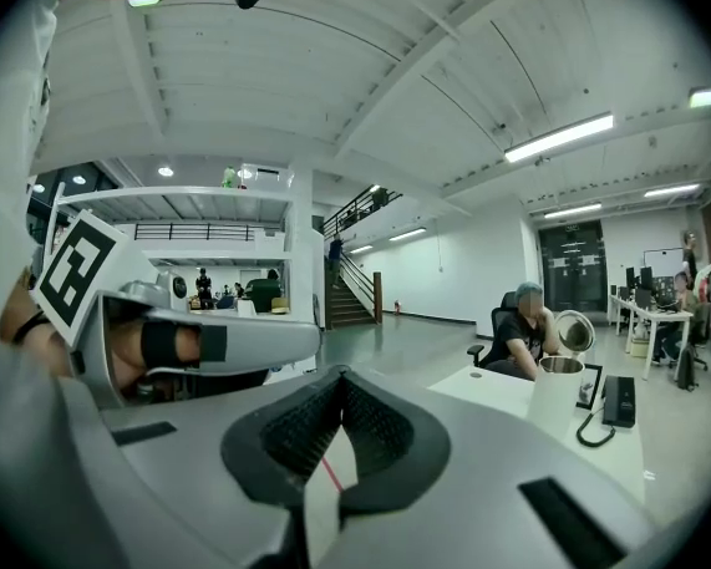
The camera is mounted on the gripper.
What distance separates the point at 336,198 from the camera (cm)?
616.1 cm
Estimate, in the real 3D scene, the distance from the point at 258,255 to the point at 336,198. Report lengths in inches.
227.0 in
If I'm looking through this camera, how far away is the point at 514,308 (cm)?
132.8 cm
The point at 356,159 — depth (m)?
2.069 m
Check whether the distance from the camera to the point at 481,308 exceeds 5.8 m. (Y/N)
N
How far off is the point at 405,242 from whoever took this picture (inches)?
211.2 in
